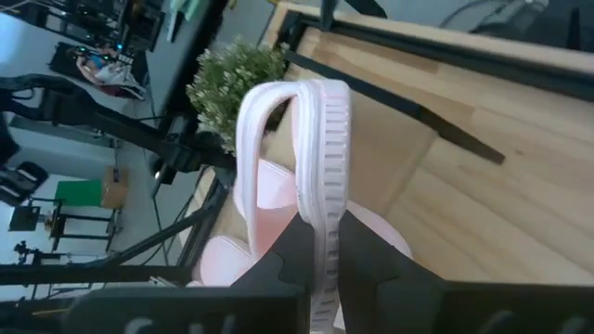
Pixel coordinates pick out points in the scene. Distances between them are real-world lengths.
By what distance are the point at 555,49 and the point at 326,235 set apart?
1.160ft

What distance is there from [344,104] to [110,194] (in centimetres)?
645.2

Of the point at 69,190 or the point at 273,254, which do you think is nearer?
the point at 273,254

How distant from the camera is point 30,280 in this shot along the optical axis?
641 mm

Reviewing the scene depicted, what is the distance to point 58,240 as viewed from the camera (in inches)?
204.06

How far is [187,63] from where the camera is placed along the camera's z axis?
2.883 feet

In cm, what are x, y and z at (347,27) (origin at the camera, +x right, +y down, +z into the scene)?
(9.9, -26.4, 55.7)

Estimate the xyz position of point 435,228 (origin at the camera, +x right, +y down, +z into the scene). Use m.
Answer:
(0.170, 0.071, 0.360)

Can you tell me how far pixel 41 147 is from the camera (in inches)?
218.75

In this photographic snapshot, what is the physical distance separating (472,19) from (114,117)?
4.496 feet

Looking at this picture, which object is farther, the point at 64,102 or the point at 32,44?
the point at 32,44

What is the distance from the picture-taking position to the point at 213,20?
843 millimetres

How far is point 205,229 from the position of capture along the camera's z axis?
81.0 cm

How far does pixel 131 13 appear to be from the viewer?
3.52m

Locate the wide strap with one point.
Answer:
(264,110)

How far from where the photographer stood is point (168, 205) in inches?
146.70

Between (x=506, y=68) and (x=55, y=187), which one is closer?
(x=506, y=68)

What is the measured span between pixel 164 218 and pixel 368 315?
4.08 m
